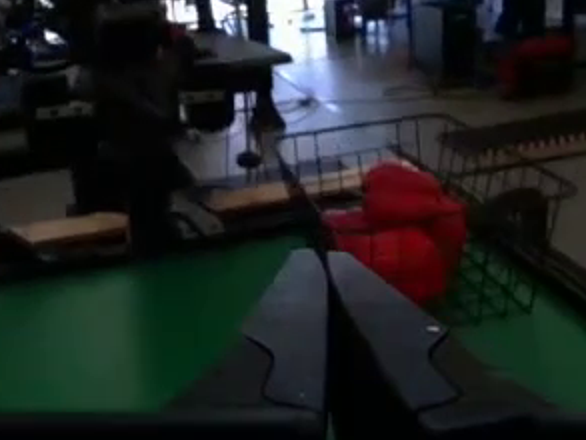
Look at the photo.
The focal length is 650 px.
Pixel <485, 353> — depth? Answer: 56.4 centimetres.
Based on this photo, what's the distance between pixel <305, 371> and pixel <357, 11>? Answer: 573.9 centimetres.
From the camera's point of view, is pixel <319, 305> or pixel <465, 291> farther away? Answer: Pixel <465, 291>.
distance pixel <485, 353> and pixel <517, 339> Answer: 3.6 centimetres.
Please determine how far apart pixel <565, 131> and pixel <319, 305> are. Answer: 399.7 centimetres.
Less than 700 centimetres between the lens and pixel <357, 11>? Return a boolean. Answer: True
Along the viewing direction, how far away is pixel <517, 339>? Answer: 57.8 centimetres.
Please identify which of pixel <565, 131> and pixel <305, 371> is nearest the camera. Answer: Pixel <305, 371>.
